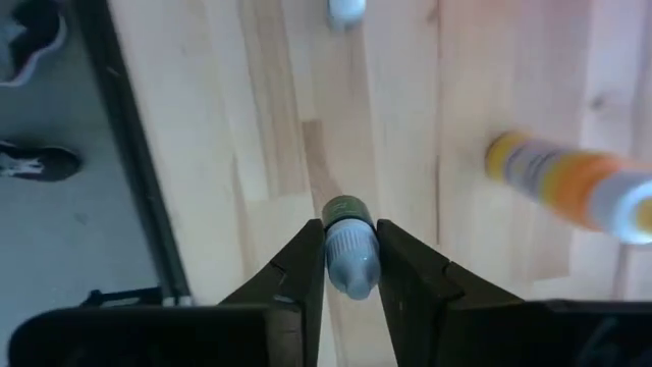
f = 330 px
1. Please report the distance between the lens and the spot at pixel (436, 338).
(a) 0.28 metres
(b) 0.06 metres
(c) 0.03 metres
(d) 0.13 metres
(b) 0.06 metres
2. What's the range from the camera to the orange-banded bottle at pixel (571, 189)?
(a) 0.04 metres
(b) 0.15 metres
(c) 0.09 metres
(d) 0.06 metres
(b) 0.15 metres
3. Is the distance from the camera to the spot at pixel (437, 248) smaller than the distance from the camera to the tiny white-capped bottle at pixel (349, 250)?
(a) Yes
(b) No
(b) No
